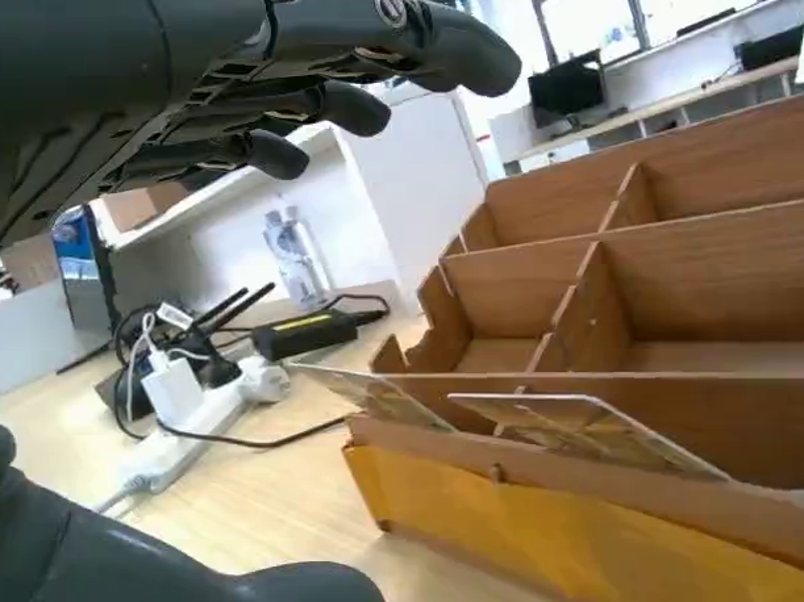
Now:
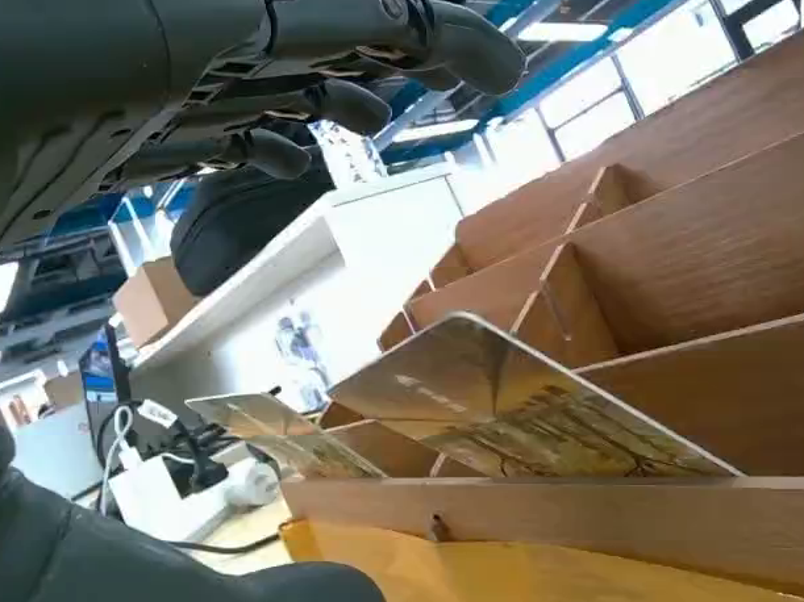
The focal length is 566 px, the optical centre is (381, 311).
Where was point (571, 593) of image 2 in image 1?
[599, 527]
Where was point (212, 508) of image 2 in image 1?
[230, 403]
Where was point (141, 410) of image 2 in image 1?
[160, 313]
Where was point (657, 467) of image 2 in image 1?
[678, 467]
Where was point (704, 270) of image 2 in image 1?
[710, 283]
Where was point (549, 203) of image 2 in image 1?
[578, 183]
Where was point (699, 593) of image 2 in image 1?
[691, 540]
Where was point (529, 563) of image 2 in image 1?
[570, 505]
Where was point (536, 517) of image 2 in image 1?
[582, 480]
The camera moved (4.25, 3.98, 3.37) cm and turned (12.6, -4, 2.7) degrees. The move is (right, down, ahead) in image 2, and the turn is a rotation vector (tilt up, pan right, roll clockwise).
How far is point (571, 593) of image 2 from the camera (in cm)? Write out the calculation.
In image 1: (599, 527)
Lens distortion: small
With the camera's turn undone = (599, 527) rotated by (-12.6, 4, -2.7) degrees = (690, 682)
Shift in x = 690 - 571 = 119 px
Pixels from centre = 690 - 381 = 309 px
Depth = (focal length × move right - pixels from centre × move ahead) / shift = (566 × 4.25 - 309 × 3.37) / 119 = (2405.5 - 1041.33) / 119 = 1364.17 / 119 = 11.5 cm
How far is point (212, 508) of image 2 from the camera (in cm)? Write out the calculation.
In image 1: (230, 403)
Lens distortion: small
With the camera's turn undone = (230, 403) rotated by (-12.6, 4, -2.7) degrees = (271, 542)
Shift in x = 271 - 212 = 59 px
Pixels from centre = 271 - 381 = -110 px
Depth = (focal length × move right - pixels from centre × move ahead) / shift = (566 × 4.25 - (-110) × 3.37) / 59 = (2405.5 - (-370.7)) / 59 = 2776.2 / 59 = 47.1 cm
